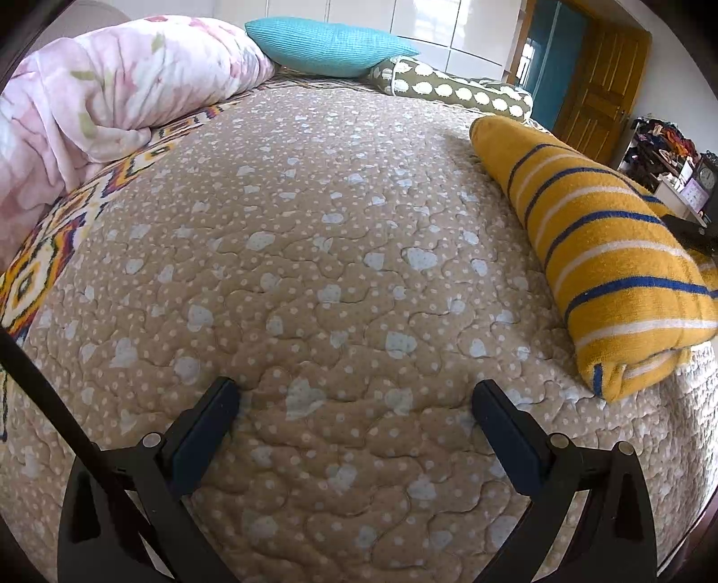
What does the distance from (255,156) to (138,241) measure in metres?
0.14

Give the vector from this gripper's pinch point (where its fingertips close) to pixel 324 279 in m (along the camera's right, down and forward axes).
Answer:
(-0.016, -0.046, 0.010)

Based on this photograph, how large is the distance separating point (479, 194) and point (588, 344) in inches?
6.48

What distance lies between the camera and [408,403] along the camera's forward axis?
0.349 feet

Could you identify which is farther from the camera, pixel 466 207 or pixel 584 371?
pixel 466 207

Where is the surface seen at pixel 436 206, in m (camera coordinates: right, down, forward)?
(0.060, -0.072, 0.195)

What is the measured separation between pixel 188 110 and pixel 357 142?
1.231ft

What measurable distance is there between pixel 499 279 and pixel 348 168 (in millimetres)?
155

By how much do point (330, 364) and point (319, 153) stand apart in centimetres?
21.1

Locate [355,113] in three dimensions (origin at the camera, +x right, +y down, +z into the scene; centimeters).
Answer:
(-0.2, -27.9, 34.3)

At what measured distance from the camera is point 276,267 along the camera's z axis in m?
0.14

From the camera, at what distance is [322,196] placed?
0.19m

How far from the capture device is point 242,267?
0.14 metres

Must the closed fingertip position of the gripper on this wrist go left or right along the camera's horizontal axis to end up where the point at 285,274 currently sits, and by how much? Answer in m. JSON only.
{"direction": "left", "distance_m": 0.037}

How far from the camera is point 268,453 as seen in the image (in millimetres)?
88

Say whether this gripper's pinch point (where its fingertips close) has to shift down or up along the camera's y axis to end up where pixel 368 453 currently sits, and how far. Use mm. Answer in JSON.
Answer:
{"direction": "down", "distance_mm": 22}

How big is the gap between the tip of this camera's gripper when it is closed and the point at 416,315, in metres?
0.04

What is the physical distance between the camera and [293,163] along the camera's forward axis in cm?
21.8

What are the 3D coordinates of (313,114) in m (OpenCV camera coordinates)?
(-0.062, -0.266, 0.324)

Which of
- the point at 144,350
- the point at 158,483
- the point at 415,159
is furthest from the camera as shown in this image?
the point at 415,159

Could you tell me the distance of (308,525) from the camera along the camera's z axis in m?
0.07

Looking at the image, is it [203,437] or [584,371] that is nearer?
[203,437]

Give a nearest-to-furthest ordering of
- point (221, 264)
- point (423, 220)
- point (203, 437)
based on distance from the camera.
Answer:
point (203, 437), point (221, 264), point (423, 220)

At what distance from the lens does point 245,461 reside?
85 millimetres

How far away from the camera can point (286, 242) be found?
0.509 feet

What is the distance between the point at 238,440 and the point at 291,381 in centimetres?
3.3
